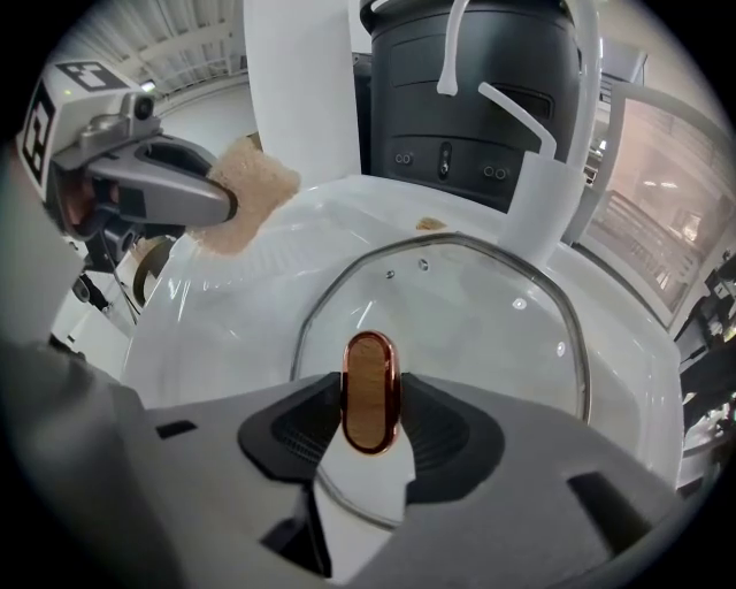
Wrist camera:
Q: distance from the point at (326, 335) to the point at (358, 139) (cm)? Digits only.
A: 51.2
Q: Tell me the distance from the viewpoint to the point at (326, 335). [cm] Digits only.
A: 24.4
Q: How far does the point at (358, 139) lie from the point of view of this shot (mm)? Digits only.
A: 398
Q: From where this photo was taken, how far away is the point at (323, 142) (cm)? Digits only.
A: 36.0
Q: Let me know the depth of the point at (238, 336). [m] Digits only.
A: 0.231
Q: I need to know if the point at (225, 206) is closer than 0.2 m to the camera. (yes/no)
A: Yes
